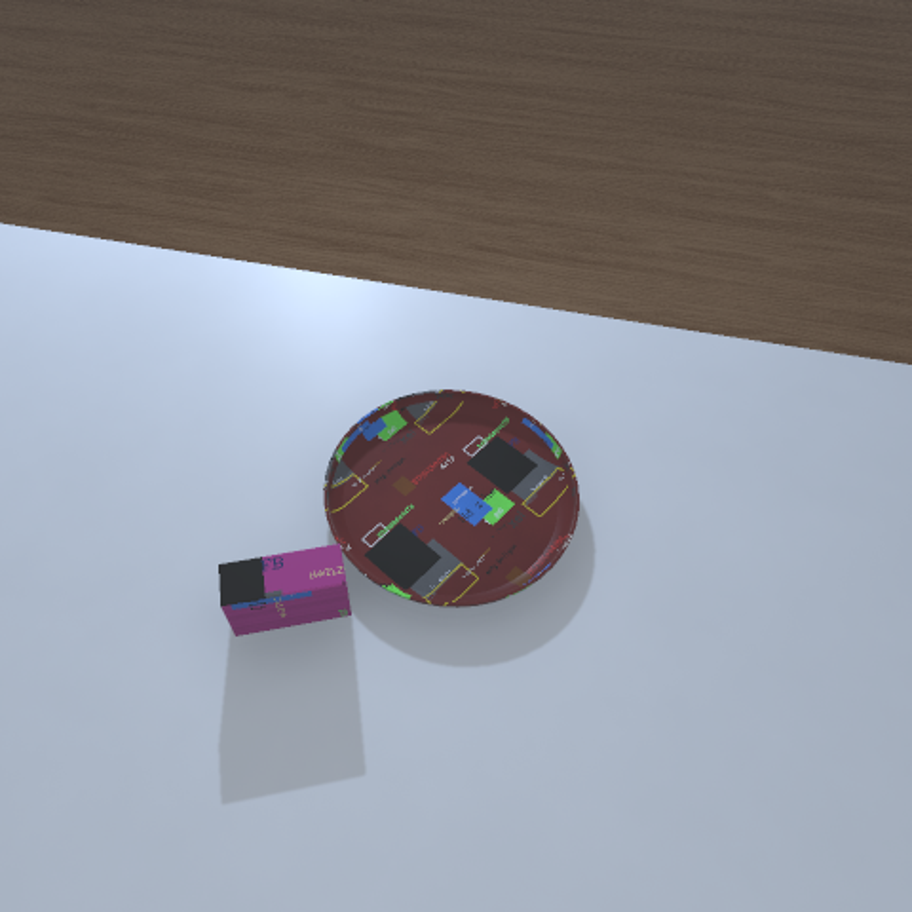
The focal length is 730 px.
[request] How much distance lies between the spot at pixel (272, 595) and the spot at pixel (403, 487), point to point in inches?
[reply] 4.2
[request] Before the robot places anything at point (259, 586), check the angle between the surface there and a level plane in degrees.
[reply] 0
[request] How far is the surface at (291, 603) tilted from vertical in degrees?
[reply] 1
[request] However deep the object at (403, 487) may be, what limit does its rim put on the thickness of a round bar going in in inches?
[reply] 5.4
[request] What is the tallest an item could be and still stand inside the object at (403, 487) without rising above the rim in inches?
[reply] 0.4
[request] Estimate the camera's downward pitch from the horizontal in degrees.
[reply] 54
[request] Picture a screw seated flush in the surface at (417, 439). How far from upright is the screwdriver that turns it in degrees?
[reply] 0
